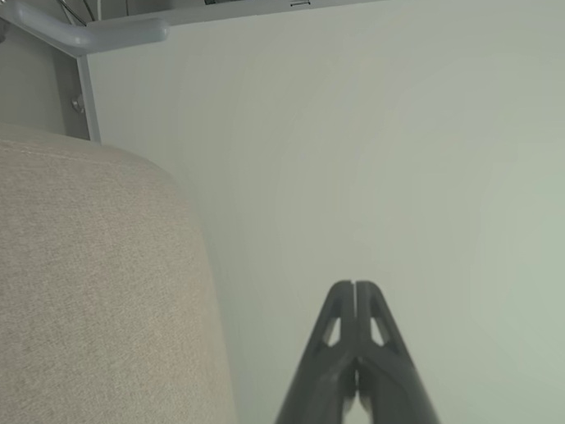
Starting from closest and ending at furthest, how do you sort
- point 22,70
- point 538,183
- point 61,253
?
point 61,253, point 538,183, point 22,70

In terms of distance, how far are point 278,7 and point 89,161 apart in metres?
0.532

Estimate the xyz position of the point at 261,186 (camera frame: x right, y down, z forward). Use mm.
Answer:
(-37, -46, 799)

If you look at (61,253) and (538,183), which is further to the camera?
(538,183)

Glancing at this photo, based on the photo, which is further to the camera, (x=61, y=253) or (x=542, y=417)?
(x=542, y=417)

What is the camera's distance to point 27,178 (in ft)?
0.964

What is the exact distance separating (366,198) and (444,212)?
0.499 feet

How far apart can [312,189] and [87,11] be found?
0.703 meters

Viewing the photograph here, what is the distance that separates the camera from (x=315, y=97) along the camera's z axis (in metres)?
0.768

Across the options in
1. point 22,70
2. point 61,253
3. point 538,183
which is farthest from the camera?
point 22,70

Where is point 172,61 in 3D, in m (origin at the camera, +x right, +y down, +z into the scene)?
(-0.202, -0.281, 0.823)

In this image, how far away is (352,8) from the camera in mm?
741

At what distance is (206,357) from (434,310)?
477 millimetres

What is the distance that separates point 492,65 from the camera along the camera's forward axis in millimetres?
692

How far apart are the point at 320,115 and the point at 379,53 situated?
155mm

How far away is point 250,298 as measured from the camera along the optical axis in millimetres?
815

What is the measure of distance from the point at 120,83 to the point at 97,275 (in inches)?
24.69

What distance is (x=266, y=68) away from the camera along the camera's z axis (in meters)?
0.785

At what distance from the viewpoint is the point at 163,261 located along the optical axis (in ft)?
1.353

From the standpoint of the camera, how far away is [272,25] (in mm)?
776

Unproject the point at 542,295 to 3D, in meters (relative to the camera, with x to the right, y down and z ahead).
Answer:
(0.497, 0.162, 0.702)

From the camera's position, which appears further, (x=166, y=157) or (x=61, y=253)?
(x=166, y=157)

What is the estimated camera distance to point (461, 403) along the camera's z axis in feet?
2.460
